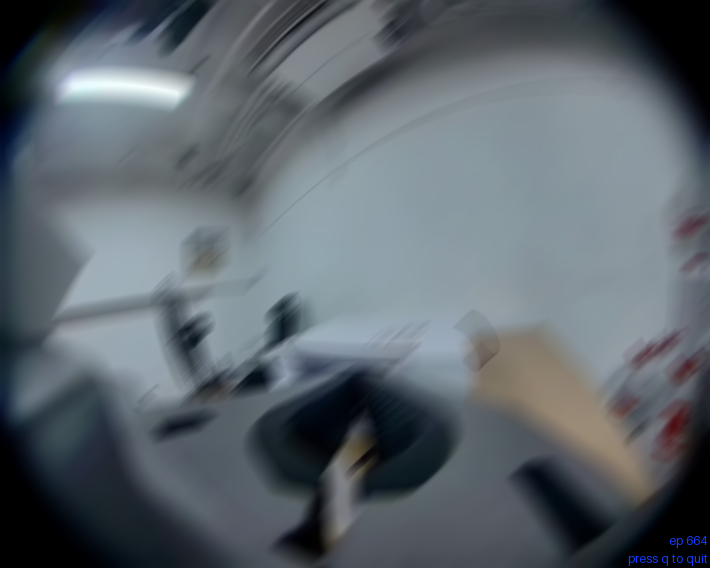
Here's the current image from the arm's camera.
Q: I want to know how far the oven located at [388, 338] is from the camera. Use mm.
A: about 317 mm
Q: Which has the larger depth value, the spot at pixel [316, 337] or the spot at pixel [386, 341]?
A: the spot at pixel [316, 337]
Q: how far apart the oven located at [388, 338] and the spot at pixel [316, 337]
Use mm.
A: about 213 mm
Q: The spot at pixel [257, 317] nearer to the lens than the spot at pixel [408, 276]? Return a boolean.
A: false
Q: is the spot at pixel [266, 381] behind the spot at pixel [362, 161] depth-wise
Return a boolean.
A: true
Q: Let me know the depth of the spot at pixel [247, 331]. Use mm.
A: about 2185 mm
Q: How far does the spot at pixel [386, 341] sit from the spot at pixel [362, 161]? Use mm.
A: about 1409 mm
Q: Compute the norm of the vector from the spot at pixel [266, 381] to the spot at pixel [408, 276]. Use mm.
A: about 1588 mm
